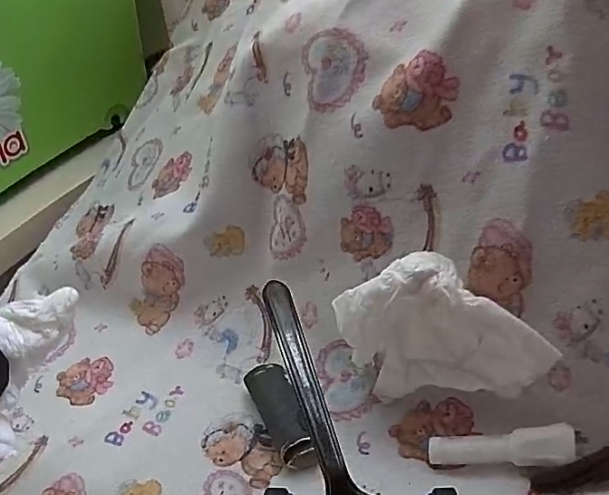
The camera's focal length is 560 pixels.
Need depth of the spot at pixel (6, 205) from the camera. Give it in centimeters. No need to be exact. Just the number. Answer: 42
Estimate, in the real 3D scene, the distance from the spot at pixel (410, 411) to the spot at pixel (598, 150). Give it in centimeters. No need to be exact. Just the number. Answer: 12
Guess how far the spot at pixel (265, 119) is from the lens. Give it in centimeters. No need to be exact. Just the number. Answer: 25
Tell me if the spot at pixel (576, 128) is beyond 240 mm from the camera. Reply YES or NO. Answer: NO
